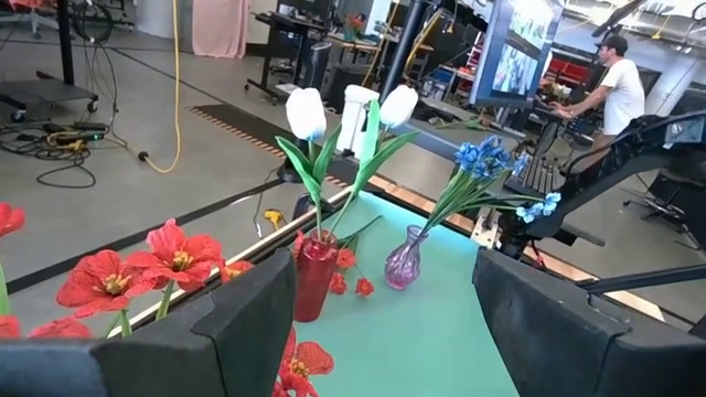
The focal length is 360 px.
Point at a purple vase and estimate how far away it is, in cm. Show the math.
Pixel: (403, 263)
Edges: (390, 254), (421, 260)
Span in pixels = sqrt((421 - 390)**2 + (260 - 254)**2) = 32 px
Actual span ~ 5.3 cm
Distance from the camera = focal length * actual span / span in pixels = 360 * 5.3 / 32 = 59.6 cm
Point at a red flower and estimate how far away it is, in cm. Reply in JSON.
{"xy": [99, 288], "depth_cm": 13.4}
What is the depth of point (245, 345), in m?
0.069
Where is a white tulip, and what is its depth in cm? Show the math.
Pixel: (305, 105)
Edges: (300, 89), (311, 141)
Span in pixels = sqrt((311 - 300)**2 + (141 - 89)**2) = 53 px
Actual span ~ 4.5 cm
Distance from the camera = focal length * actual span / span in pixels = 360 * 4.5 / 53 = 30.6 cm
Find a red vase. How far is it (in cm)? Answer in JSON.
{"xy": [317, 257], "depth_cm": 45.5}
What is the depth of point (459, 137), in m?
1.100
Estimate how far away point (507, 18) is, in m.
0.972
